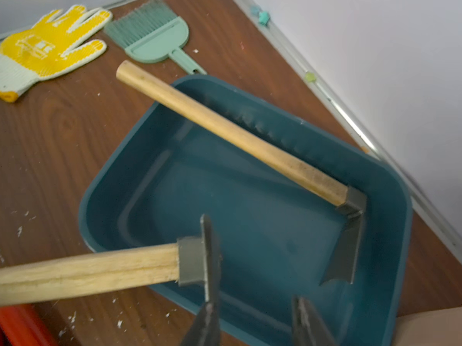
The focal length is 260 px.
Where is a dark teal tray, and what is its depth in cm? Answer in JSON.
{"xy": [175, 174], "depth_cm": 38.4}
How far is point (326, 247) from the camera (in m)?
0.368
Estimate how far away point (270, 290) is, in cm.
33.8
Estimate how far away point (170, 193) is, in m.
0.371
